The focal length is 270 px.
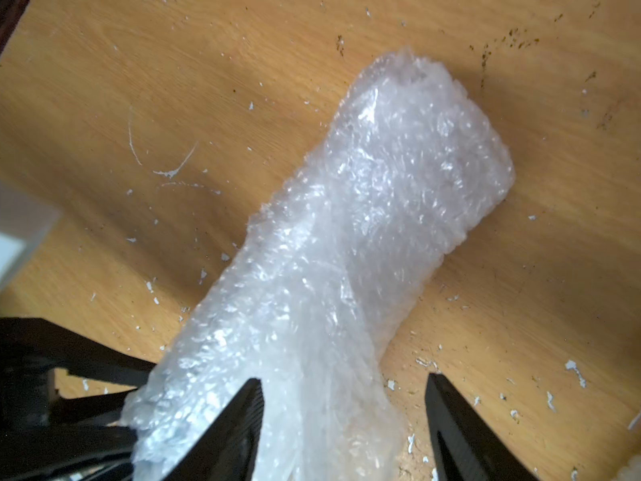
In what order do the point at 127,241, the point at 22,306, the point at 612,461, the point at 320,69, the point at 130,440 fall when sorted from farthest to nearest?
the point at 22,306 > the point at 127,241 > the point at 320,69 > the point at 612,461 > the point at 130,440

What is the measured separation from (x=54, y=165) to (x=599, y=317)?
0.513 m

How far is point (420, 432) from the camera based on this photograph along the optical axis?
0.183 m

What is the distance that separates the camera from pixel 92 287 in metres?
0.283

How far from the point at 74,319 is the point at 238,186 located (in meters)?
0.213

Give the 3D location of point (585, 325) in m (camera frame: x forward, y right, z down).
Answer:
(0.162, 0.170, 0.051)

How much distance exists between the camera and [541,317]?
0.554ft

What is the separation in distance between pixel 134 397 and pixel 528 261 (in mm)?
241

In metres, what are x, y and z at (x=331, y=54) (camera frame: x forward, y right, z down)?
(0.235, 0.010, -0.152)

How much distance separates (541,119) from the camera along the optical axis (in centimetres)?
18.2

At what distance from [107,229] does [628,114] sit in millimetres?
442

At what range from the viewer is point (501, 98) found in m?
0.191

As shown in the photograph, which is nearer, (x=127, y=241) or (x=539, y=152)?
(x=539, y=152)

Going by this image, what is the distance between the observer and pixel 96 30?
1.073ft

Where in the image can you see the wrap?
(345, 250)

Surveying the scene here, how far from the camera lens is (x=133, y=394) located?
138mm

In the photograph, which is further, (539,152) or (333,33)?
(333,33)

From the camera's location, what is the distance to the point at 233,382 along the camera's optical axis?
0.145 meters
